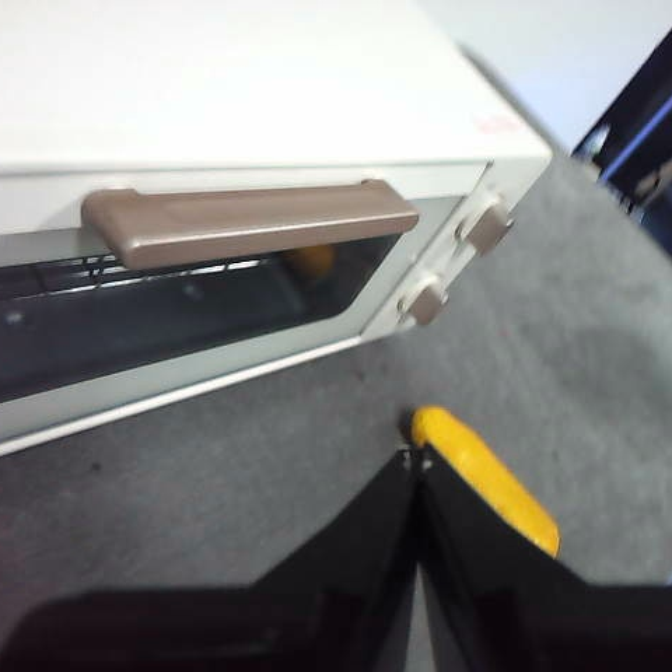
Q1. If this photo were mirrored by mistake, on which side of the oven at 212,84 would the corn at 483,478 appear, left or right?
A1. Left

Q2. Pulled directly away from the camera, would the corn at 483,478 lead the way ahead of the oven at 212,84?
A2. Yes

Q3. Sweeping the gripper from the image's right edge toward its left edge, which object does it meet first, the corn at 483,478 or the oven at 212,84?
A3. The corn

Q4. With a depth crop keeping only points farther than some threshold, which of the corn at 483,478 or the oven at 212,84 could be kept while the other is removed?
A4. The corn

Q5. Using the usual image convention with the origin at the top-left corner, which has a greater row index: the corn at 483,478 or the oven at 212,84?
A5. The corn

